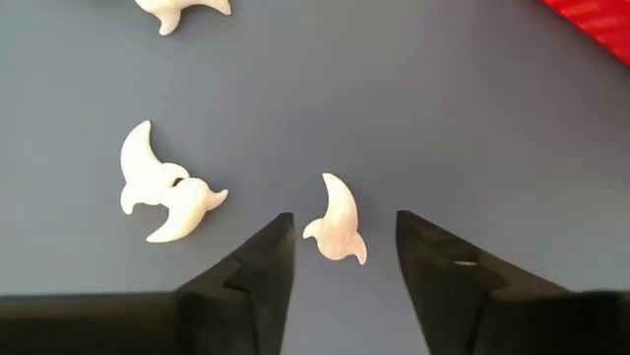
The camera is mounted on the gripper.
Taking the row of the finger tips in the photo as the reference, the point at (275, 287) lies below it.
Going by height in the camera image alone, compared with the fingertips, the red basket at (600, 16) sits higher.
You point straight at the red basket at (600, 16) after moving 3.1 in to the right and 2.7 in up.
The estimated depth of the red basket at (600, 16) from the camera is 3.9 in.
